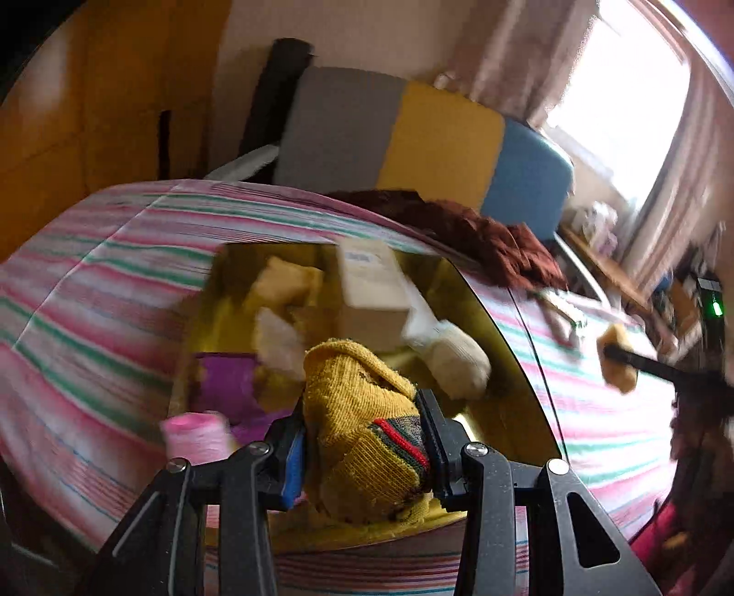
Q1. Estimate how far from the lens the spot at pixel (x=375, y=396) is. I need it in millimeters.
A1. 102 mm

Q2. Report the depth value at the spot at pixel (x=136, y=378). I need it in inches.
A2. 7.4 in

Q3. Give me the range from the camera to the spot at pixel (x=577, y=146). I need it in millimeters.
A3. 922 mm

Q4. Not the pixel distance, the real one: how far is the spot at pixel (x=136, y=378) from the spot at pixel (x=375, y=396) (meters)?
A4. 0.228 m

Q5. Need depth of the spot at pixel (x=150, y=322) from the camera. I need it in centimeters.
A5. 23.3 cm

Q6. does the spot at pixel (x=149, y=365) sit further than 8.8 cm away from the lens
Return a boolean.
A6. true

